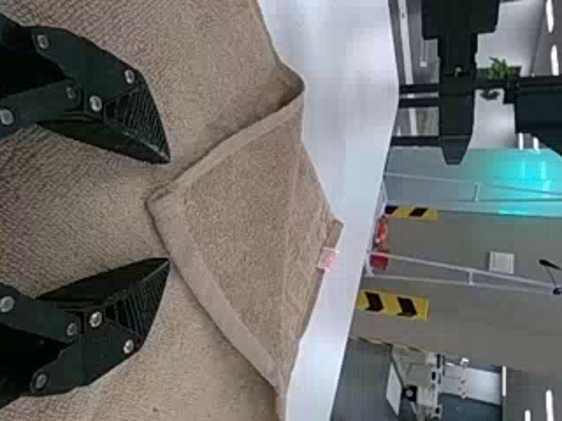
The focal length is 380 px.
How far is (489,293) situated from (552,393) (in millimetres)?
6605

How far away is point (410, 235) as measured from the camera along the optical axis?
2.336 metres

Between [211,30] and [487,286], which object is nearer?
[211,30]

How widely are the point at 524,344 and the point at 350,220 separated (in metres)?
2.056

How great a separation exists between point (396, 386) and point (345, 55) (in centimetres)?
748.4

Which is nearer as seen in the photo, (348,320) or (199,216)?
(199,216)

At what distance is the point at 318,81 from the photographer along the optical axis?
41.5cm

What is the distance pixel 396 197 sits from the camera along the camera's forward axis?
2.572 metres

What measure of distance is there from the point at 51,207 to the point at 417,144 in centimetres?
219.7

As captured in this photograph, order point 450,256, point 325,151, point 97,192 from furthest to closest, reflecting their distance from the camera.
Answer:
1. point 450,256
2. point 325,151
3. point 97,192

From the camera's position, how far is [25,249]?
154mm

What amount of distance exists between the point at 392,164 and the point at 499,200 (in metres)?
0.808

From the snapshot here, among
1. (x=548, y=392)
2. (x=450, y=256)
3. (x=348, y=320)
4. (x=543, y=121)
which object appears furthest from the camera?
(x=548, y=392)

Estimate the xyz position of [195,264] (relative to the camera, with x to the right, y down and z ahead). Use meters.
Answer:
(-0.048, 0.031, 0.221)

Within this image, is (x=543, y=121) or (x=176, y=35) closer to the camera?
(x=176, y=35)

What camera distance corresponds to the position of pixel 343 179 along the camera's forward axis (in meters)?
0.512

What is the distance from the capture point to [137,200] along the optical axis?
0.656ft

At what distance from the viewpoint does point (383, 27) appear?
677 millimetres

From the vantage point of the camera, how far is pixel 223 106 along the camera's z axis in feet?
0.822

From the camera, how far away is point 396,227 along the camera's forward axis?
2.404 meters

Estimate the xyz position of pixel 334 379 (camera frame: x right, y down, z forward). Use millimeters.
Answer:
(73, 231, 515)

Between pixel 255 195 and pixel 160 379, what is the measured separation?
0.417ft

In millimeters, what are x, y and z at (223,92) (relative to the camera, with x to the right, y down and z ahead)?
(-37, -77, 250)
